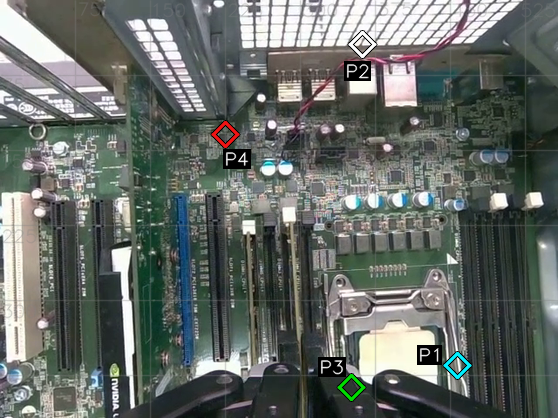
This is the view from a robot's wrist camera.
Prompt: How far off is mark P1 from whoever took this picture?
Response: about 194mm

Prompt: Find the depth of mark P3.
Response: about 103mm

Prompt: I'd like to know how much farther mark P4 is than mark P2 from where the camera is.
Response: about 35mm

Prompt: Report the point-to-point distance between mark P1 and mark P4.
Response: about 186mm

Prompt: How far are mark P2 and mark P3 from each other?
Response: about 144mm

